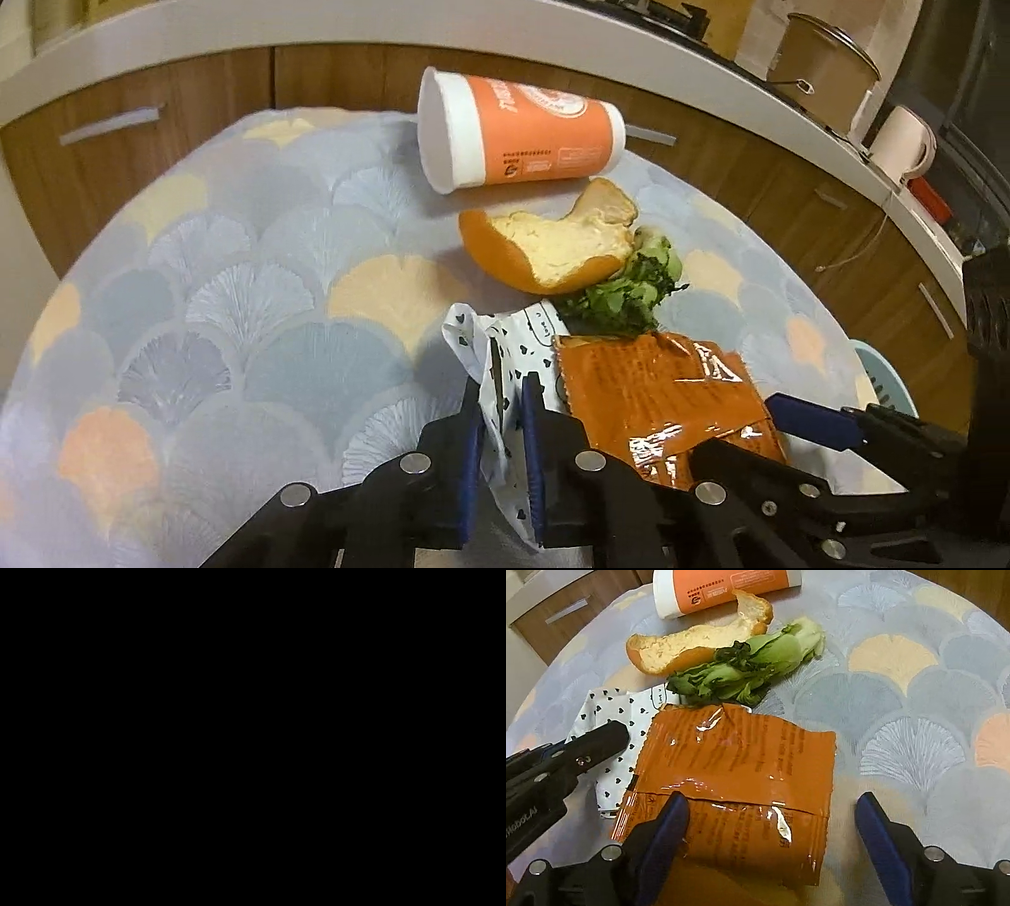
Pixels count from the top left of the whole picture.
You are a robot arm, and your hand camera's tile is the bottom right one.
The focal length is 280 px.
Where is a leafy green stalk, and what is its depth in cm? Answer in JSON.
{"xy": [758, 660], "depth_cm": 14.8}
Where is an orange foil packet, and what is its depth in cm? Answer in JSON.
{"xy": [730, 778], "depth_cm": 11.6}
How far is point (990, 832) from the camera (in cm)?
9.7
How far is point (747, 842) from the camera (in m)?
0.101
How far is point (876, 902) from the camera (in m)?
0.096
